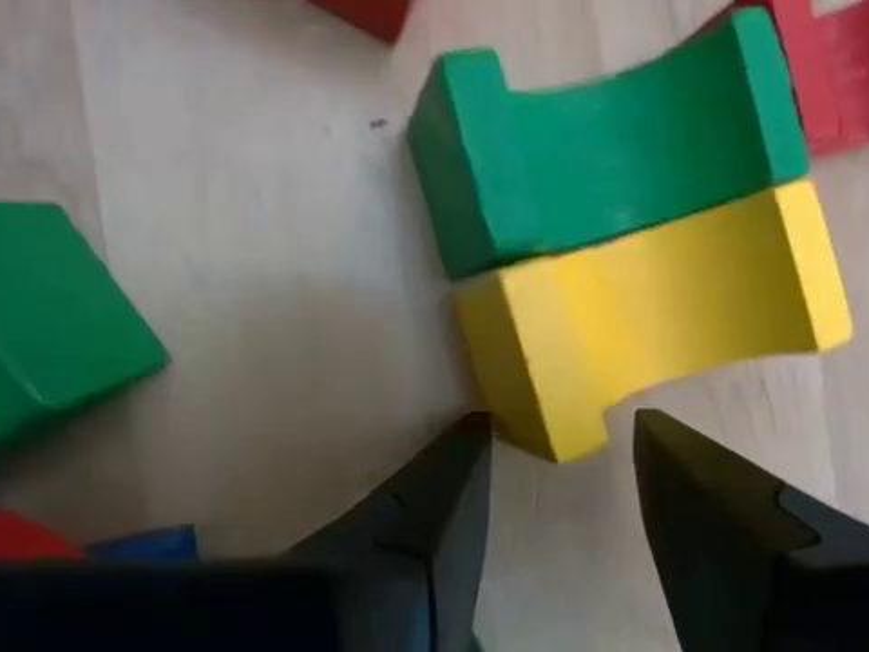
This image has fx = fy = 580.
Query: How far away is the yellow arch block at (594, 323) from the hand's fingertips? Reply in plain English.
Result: 2.2 centimeters in a straight line.
